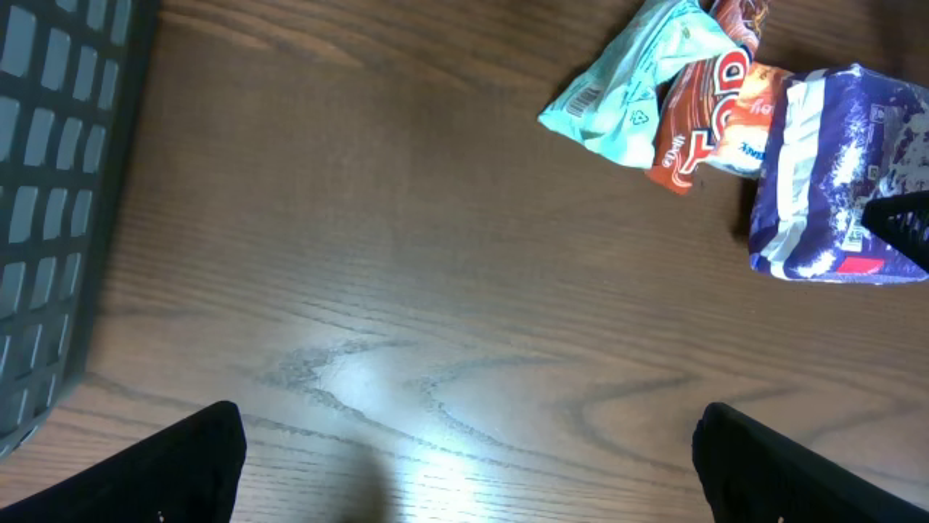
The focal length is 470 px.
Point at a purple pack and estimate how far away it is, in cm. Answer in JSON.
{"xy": [846, 154], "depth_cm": 30.1}
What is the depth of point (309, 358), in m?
0.340
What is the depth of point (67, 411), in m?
0.329
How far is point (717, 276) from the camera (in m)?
0.361
